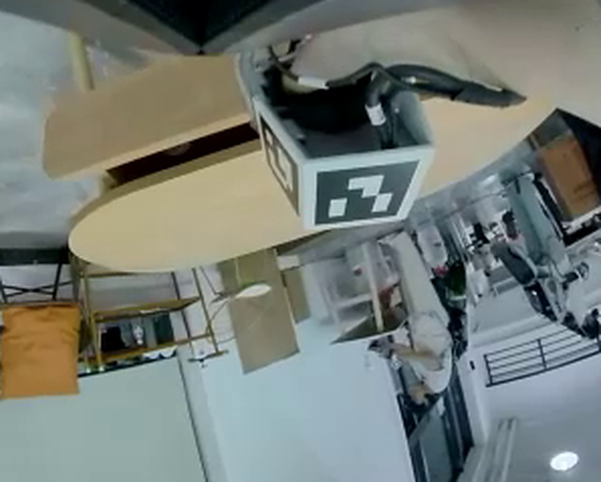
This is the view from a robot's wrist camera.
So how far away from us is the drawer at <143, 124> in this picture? ~0.27 m
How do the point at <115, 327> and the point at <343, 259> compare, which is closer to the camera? the point at <115, 327>
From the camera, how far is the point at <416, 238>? ~3.47 m
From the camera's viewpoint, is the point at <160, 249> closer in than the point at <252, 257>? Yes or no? yes
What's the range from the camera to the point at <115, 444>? ~1.42 m
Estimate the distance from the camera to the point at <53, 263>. ~1.32 m
